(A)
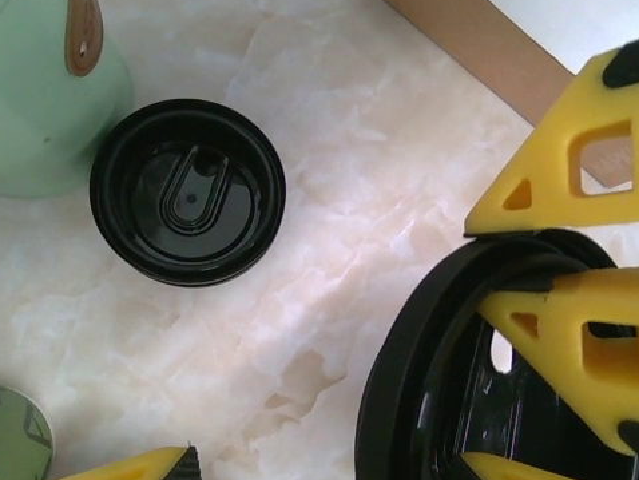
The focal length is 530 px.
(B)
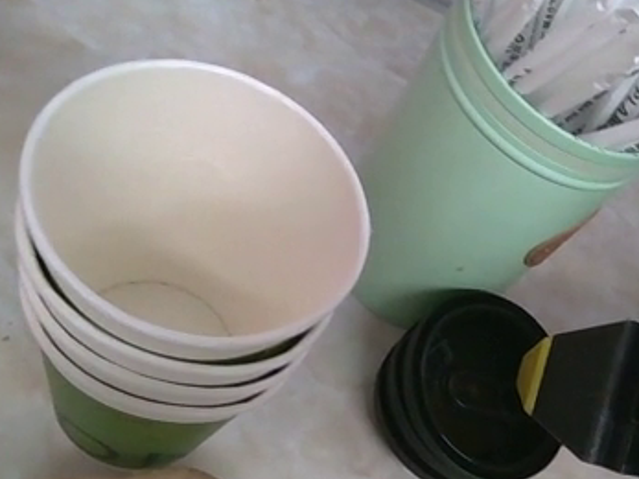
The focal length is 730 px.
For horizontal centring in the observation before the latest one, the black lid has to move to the right.
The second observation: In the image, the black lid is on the right.
